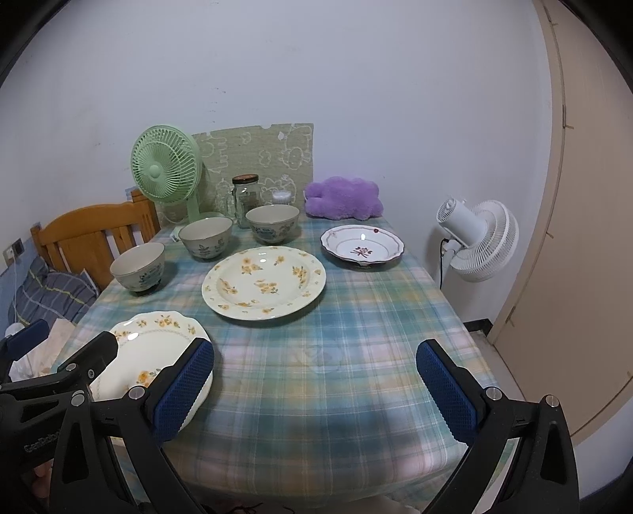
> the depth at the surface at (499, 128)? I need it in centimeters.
60.0
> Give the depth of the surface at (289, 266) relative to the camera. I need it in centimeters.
44.9
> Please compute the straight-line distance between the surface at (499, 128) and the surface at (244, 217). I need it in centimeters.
97.1
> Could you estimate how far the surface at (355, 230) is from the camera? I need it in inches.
22.4
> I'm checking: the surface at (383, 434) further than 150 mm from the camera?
yes
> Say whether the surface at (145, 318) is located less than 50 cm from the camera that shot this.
yes
